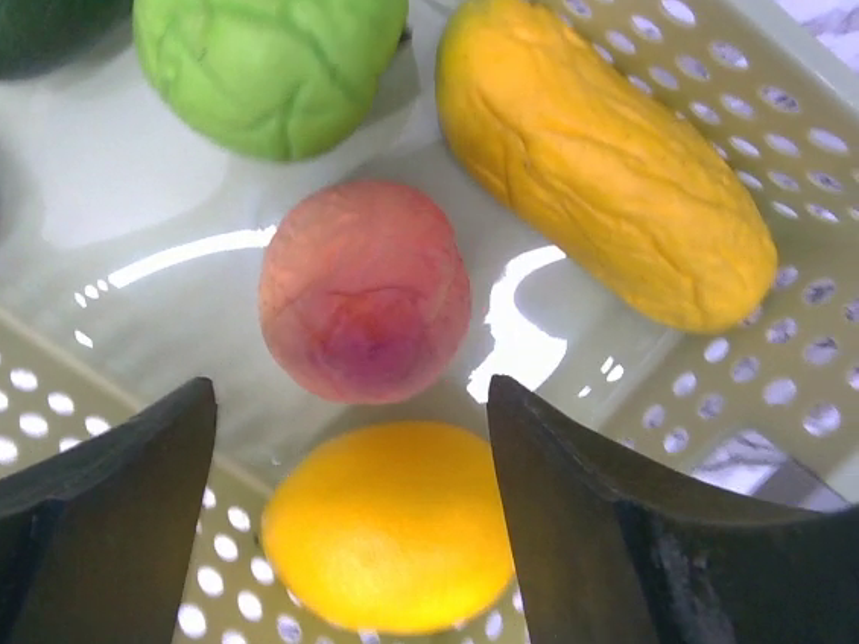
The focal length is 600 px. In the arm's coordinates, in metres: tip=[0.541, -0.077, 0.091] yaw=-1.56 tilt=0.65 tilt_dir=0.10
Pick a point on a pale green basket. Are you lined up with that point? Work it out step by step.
Pale green basket: pixel (2, 381)
Spot straight below the gripper: (355, 378)
Error right in the image ≈ -0.123 m
Error up in the image ≈ -0.015 m
Image right, in the arm's axes = (cos(yaw), sin(yaw)) = (cos(-1.56), sin(-1.56)) = (0.011, -1.000)
Image up, in the arm's axes = (-sin(yaw), cos(yaw)) = (1.000, 0.011)
Move = error right * image right + error up * image up = -0.123 * (0.011, -1.000) + (-0.015) * (1.000, 0.011) = (-0.016, 0.123) m
Goal = tip + move = (0.541, -0.077) + (-0.016, 0.123) = (0.525, 0.046) m
Distance to move = sqrt((-0.016)^2 + 0.123^2) = 0.124 m
Lined up (within 0.02 m)? 0.124 >= 0.02, so no
